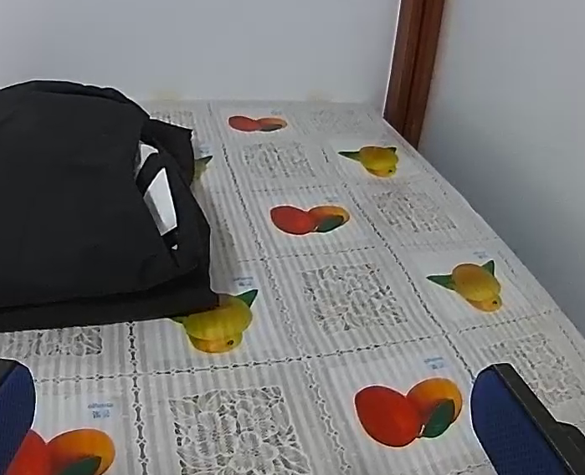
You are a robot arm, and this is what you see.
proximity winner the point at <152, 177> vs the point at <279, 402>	The point at <279, 402>
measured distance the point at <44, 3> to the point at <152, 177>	38.1 centimetres
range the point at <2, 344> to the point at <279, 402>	18.2 centimetres
